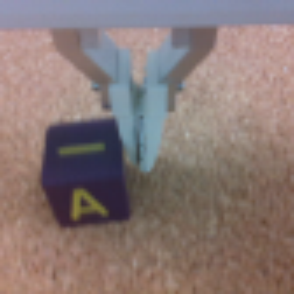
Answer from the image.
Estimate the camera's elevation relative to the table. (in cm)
It's 15.8 cm up.

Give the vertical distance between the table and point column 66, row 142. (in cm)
It's 3.5 cm up.

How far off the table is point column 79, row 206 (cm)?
It's 1.8 cm up.

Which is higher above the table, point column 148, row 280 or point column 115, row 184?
It's point column 115, row 184.

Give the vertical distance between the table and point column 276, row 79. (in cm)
Its height is 0.0 cm.

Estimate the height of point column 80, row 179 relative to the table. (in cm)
It's 3.4 cm up.

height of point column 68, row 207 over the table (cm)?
Its height is 1.7 cm.

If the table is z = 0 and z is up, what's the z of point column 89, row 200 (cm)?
It's 2.2 cm up.

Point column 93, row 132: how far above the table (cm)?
It's 3.5 cm up.

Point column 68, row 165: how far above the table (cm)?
Its height is 3.5 cm.

